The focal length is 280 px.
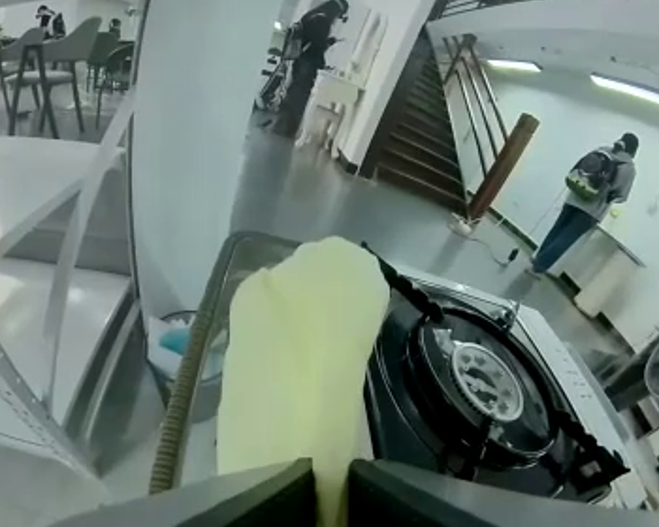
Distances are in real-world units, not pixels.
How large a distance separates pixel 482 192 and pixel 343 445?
3.317 meters

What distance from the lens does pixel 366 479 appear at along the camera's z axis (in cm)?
7.4

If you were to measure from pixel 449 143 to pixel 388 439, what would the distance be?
380.0 centimetres

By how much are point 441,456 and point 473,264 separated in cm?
241.9

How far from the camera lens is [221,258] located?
0.326 meters

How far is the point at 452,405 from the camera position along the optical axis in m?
0.141

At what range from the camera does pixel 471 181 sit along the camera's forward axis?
3.121 metres

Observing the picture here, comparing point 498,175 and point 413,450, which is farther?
point 498,175

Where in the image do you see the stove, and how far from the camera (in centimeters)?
(479, 392), 17.4 centimeters

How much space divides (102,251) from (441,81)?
4488 mm

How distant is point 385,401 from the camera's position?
0.448 feet

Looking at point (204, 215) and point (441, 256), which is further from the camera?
point (441, 256)

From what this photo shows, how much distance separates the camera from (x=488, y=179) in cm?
280.3

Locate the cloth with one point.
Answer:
(289, 371)

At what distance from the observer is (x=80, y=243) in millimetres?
439

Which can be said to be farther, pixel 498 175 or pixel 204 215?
pixel 498 175

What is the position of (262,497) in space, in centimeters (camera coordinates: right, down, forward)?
(-1.9, 6.3, 6.0)

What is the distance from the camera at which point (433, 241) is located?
2294 millimetres

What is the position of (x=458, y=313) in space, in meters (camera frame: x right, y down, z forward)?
(0.112, 0.041, 0.232)
